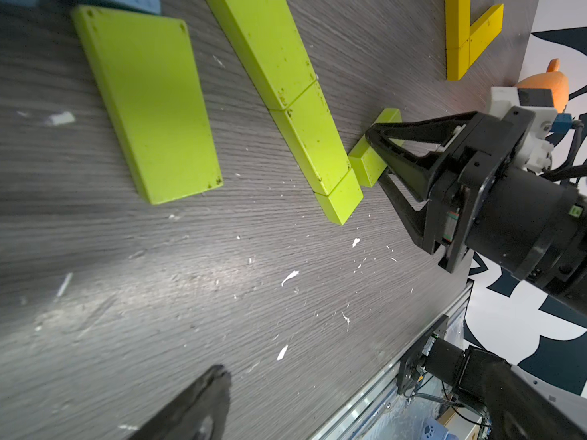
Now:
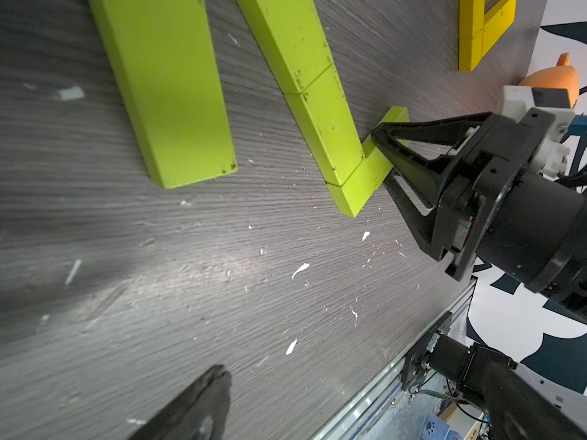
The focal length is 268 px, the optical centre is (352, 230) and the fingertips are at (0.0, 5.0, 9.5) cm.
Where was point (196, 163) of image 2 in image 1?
[182, 179]
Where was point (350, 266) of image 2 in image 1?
[341, 272]
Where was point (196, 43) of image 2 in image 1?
[180, 68]
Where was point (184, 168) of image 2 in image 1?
[171, 185]
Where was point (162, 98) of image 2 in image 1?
[149, 117]
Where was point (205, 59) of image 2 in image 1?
[189, 79]
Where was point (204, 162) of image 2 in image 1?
[190, 178]
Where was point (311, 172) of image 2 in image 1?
[299, 183]
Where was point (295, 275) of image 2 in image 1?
[284, 282]
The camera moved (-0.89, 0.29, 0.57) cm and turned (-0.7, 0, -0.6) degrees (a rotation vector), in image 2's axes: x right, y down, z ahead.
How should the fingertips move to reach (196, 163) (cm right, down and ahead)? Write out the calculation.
Match in image 1: (182, 179)
Lens distortion: small
With the camera's turn undone = (182, 179) rotated by (0.7, 0, 0.6) degrees = (182, 174)
Parallax in x = 182 − 196 = -14 px
Pixels from centre = 182 − 352 = -170 px
Depth = (focal length × move right − pixels from centre × move ahead) / parallax = (268 × (-0.89) − (-170) × 0.57) / (-14) = (-238.52 − (-96.9)) / (-14) = -141.62 / (-14) = 10.1 cm
Right of the camera = (x − centre x) × depth / focal length = (196 − 352) × 10.1 / 268 = -5.9 cm
Down from the camera = (y − centre y) × depth / focal length = (163 − 230) × 10.1 / 268 = -2.5 cm
From the fingertips = (right, down, depth) − fingertips = (-5.9, -2.5, 10.1) − (0.0, 5.0, 9.5) = (-5.9, -7.5, 0.6) cm
Between the fingers? no
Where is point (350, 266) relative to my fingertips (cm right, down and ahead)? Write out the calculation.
Match in image 1: (341, 272)
Lens distortion: small
With the camera's turn undone = (341, 272) rotated by (0.7, 0, 0.6) degrees = (341, 269)
Parallax in x = 341 − 350 = -9 px, too small to triangulate
Depth by eye ≈ 23.6 cm
Right of the camera ≈ -0.1 cm
Down from the camera ≈ 3.0 cm
From the fingertips = (right, down, depth) − fingertips = (-0.1, 3.0, 23.6) − (0.0, 5.0, 9.5) = (-0.1, -2.0, 14.1) cm
Between the fingers? no
